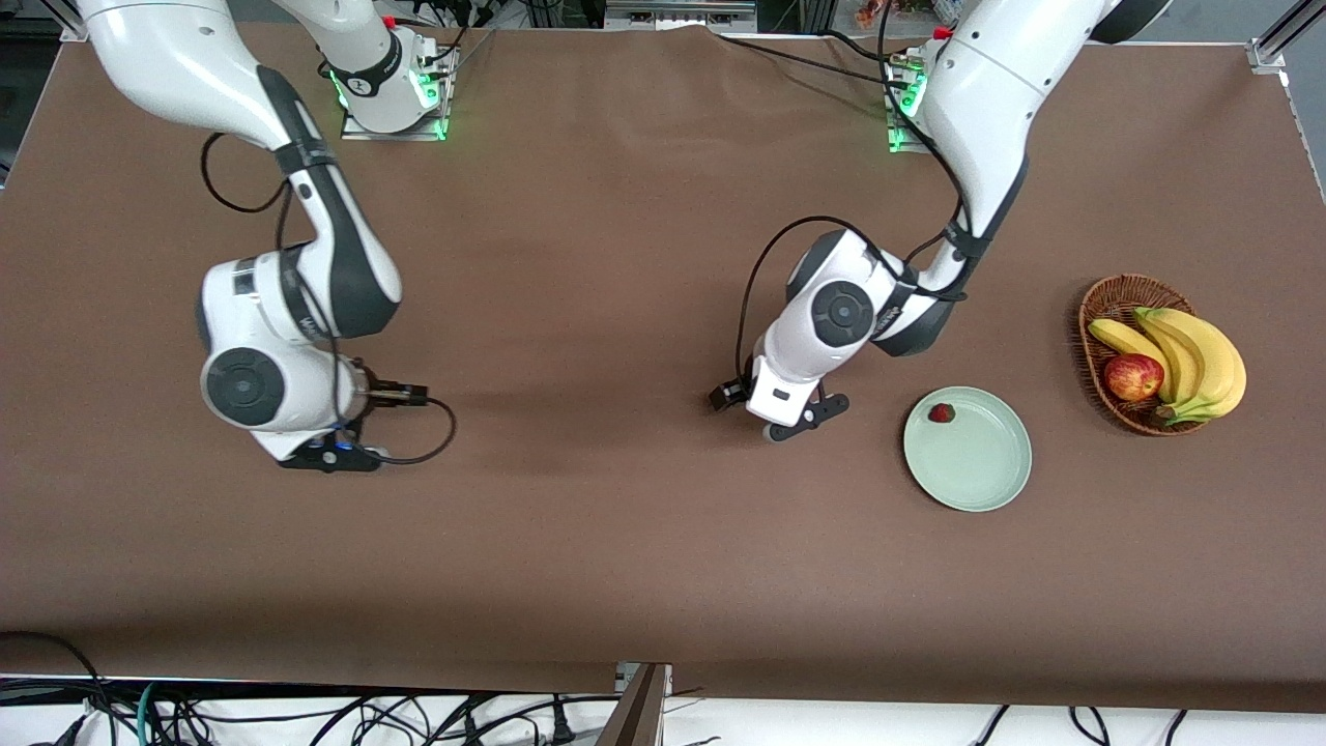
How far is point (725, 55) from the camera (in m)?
1.28
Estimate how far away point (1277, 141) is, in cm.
126.3
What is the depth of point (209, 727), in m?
0.95
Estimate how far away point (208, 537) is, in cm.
102.7
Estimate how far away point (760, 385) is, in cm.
81.7
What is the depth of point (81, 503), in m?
1.04
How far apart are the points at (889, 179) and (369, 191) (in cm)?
94.1
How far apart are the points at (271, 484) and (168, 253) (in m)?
0.48
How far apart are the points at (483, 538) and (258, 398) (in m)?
0.49
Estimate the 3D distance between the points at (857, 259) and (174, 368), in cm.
108.8
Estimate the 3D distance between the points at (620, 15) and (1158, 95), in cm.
154.5
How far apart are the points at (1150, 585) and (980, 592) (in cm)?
25.5
